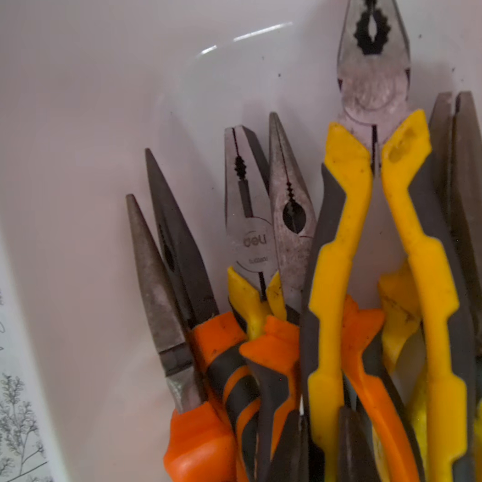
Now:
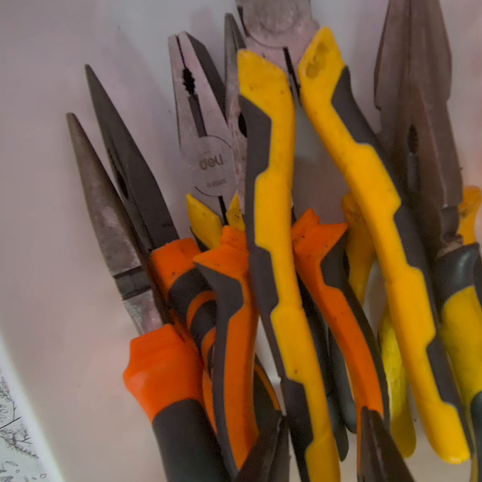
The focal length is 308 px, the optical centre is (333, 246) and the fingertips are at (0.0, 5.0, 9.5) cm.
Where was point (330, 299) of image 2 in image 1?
[369, 388]
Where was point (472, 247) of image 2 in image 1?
out of view
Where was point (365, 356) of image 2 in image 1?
[403, 445]
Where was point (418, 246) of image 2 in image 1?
[470, 352]
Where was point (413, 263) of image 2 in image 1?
[458, 371]
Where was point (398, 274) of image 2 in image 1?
[441, 376]
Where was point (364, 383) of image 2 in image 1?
[402, 475]
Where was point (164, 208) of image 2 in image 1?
[207, 281]
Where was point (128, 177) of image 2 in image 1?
[176, 252]
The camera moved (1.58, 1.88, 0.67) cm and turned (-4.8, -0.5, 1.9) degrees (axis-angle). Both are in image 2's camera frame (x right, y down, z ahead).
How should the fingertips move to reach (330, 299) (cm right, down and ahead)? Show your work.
In image 1: (369, 388)
Lens distortion: small, but non-square pixels can throw off triangulation
Depth by eye ≈ 9.7 cm
Right of the camera = (x - centre x) * depth / focal length = (330 - 333) * 9.7 / 308 = -0.1 cm
Down from the camera = (y - centre y) * depth / focal length = (299 - 246) * 9.7 / 308 = 1.7 cm
Offset = (right, down, depth) - fingertips = (-0.1, 1.7, 9.7) - (0.0, 5.0, 9.5) = (-0.1, -3.3, 0.2) cm
If I closed now, would that point be between the fingertips? no
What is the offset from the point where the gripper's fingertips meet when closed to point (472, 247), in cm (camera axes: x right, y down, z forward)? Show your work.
In image 1: out of view, so can't triangulate
Depth by eye ≈ 9.0 cm
Right of the camera = (x - centre x) * depth / focal length = (472 - 333) * 9.0 / 308 = 4.1 cm
Down from the camera = (y - centre y) * depth / focal length = (247 - 246) * 9.0 / 308 = 0.0 cm
Offset = (right, down, depth) - fingertips = (4.1, 0.0, 9.0) - (0.0, 5.0, 9.5) = (4.1, -5.0, -0.5) cm
If I closed now, would that point be between the fingertips? no
